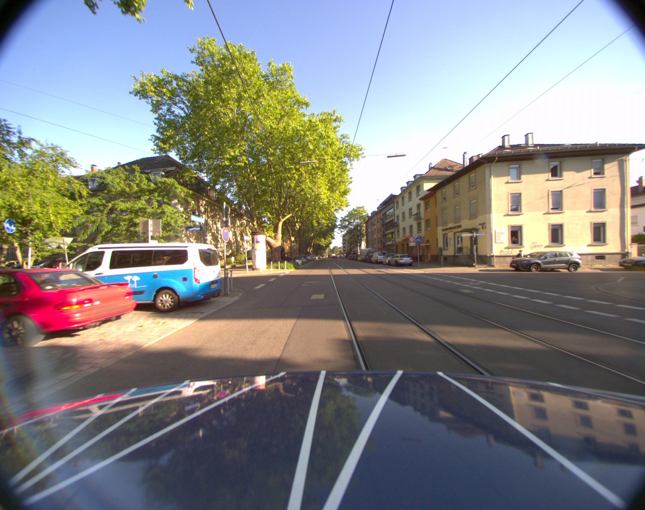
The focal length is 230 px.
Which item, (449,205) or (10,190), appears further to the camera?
(449,205)

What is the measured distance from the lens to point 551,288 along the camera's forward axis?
1007 cm

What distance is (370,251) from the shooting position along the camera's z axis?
43694 mm

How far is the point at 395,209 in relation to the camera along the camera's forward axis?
164 feet

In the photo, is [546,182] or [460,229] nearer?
[546,182]

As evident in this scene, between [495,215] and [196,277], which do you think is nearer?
[196,277]

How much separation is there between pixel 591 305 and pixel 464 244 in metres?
19.1

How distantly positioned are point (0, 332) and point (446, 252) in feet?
105

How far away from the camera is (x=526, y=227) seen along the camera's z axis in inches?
809

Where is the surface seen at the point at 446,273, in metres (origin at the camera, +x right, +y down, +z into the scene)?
(9.93, 1.24, 18.32)

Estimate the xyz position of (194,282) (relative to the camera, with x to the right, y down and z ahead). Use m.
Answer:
(-3.86, 0.74, 6.76)

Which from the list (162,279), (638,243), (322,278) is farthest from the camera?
(638,243)

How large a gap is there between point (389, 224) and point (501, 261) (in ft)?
115

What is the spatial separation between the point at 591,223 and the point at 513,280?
15.5m

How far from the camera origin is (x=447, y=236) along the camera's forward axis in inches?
1103

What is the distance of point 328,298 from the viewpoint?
8.74m

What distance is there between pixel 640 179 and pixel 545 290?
4854 cm

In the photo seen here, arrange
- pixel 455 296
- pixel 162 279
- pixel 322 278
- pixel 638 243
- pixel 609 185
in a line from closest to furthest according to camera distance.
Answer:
pixel 162 279 → pixel 455 296 → pixel 322 278 → pixel 609 185 → pixel 638 243

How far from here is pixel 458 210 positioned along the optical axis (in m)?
25.5

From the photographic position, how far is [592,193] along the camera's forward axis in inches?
789

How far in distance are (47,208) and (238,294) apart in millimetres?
8998

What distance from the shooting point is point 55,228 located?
1101 centimetres

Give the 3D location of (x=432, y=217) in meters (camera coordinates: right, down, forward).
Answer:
(15.86, -5.82, 33.06)
